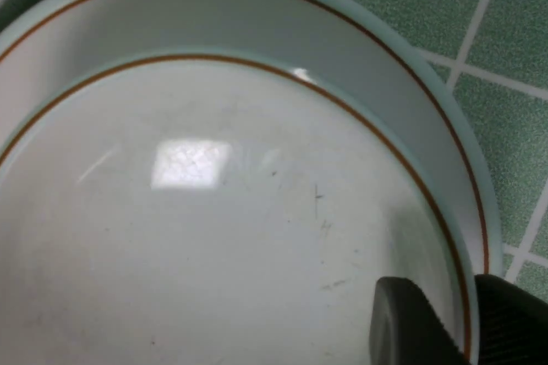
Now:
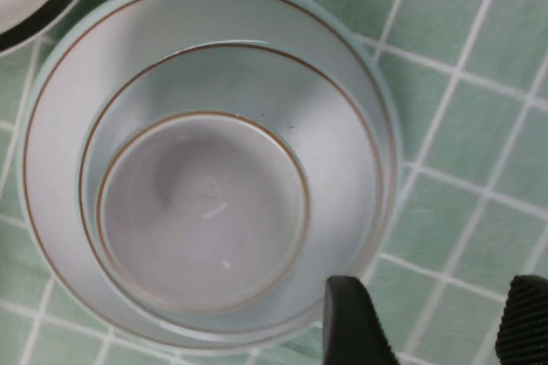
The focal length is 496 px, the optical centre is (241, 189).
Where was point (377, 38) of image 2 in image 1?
[452, 55]
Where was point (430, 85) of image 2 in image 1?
[540, 127]
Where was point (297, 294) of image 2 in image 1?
out of view
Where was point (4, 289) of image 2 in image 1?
out of view
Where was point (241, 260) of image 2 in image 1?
out of view
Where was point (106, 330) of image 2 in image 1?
out of view
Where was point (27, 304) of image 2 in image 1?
out of view
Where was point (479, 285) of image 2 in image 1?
out of view
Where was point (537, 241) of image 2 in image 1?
out of view
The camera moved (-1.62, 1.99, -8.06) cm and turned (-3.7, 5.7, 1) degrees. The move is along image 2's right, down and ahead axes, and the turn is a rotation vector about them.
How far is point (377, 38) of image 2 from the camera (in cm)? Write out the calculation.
Same point in image 1: (452, 55)
Lens distortion: small
Corrected for the turn = (452, 55) rotated by (3.7, -5.7, -1) degrees = (397, 22)
Shift in x = 397 - 377 = 20 px
Pixels from centre = 397 - 241 = 156 px
Depth = (focal length * move right - pixels from centre * move ahead) / shift = (496 * (-1.62) - 156 * (-8.06)) / 20 = (-803.52 - (-1257.36)) / 20 = 453.84 / 20 = 22.7 cm
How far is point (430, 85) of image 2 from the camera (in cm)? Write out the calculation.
Same point in image 1: (540, 127)
Lens distortion: small
Corrected for the turn = (540, 127) rotated by (3.7, -5.7, -1) degrees = (478, 94)
Shift in x = 478 - 430 = 48 px
Pixels from centre = 478 - 241 = 237 px
Depth = (focal length * move right - pixels from centre * move ahead) / shift = (496 * (-1.62) - 237 * (-8.06)) / 48 = (-803.52 - (-1910.22)) / 48 = 1106.7 / 48 = 23.1 cm
